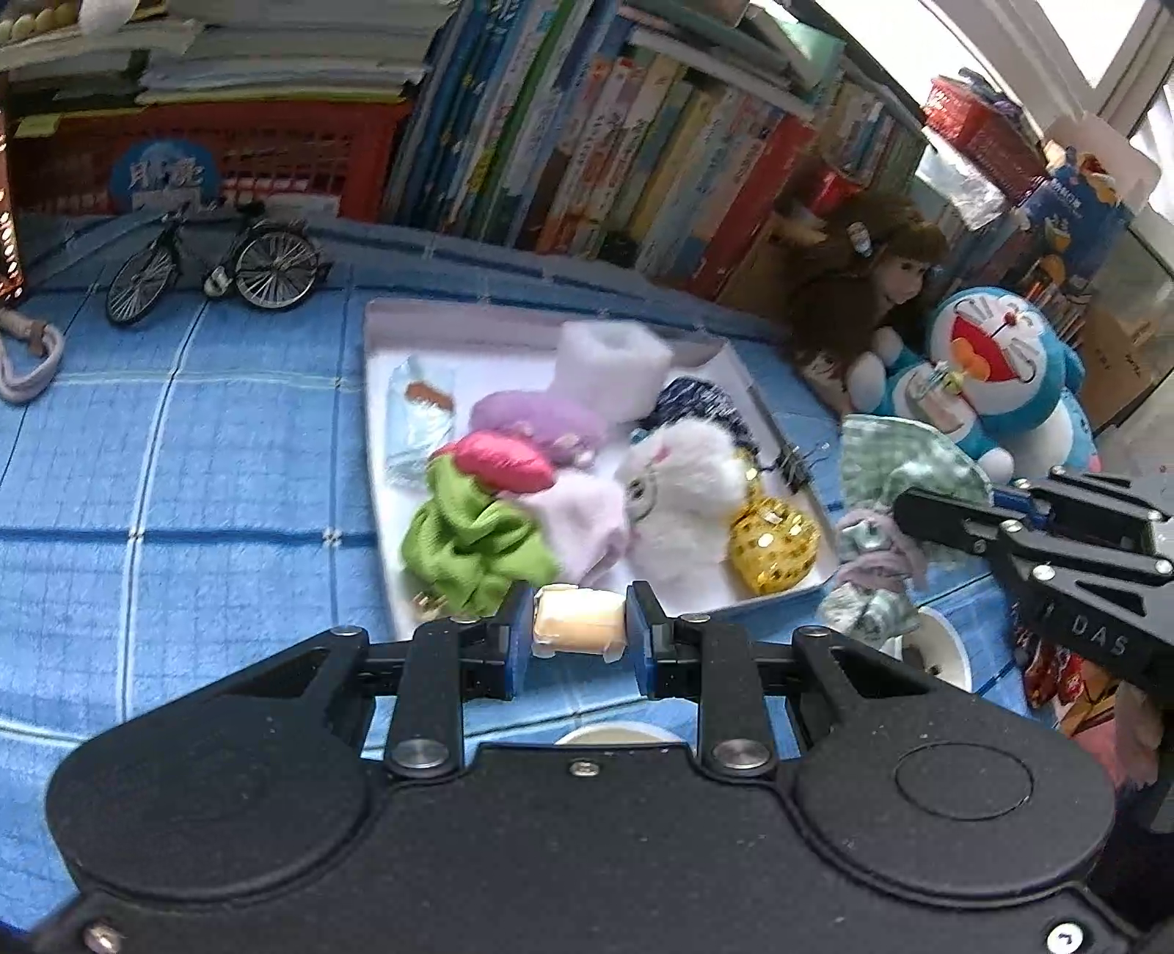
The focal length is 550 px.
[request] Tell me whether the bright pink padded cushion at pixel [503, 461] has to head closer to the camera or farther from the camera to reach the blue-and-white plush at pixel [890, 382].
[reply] Farther
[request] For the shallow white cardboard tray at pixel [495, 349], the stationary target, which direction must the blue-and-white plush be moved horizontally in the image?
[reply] Left
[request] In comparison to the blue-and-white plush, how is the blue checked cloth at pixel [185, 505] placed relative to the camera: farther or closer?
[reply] Closer
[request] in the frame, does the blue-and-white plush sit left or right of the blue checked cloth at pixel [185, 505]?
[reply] Right
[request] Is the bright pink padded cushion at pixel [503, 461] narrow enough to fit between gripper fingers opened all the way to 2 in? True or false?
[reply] True
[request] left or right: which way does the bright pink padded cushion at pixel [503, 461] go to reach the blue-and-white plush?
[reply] Right
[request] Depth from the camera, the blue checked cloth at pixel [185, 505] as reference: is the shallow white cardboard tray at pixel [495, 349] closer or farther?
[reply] Farther
